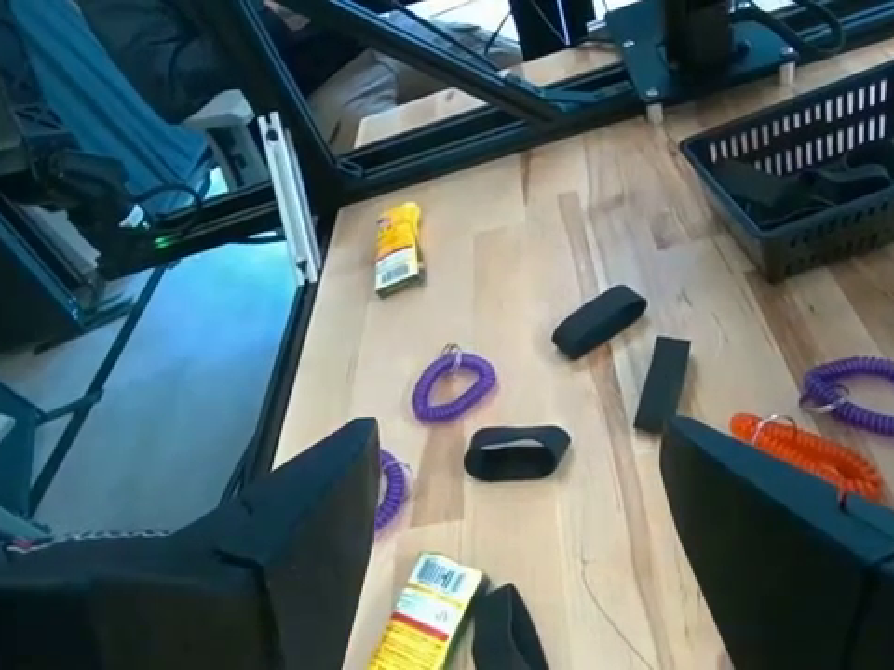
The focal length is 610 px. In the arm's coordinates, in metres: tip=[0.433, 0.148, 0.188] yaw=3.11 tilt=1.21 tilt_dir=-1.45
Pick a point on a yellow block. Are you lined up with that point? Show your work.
Yellow block: at (403, 246)
Going straight down, the gripper lands: below the image
Error right in the image ≈ -0.135 m
Error up in the image ≈ 0.337 m
Image right, in the arm's axes = (cos(yaw), sin(yaw)) = (cos(3.11), sin(3.11)) = (-1.000, 0.032)
Image up, in the arm's axes = (-sin(yaw), cos(yaw)) = (-0.032, -1.000)
Move = error right × image right + error up × image up = -0.135 × (-1.000, 0.032) + 0.337 × (-0.032, -1.000) = (0.124, -0.341) m
Goal = tip + move = (0.433, 0.148) + (0.124, -0.341) = (0.557, -0.193) m
Length of the move = √(0.124² + (-0.341)²) = 0.363 m
Lined up (within 0.02 m)? 0.363 ≥ 0.02, so no
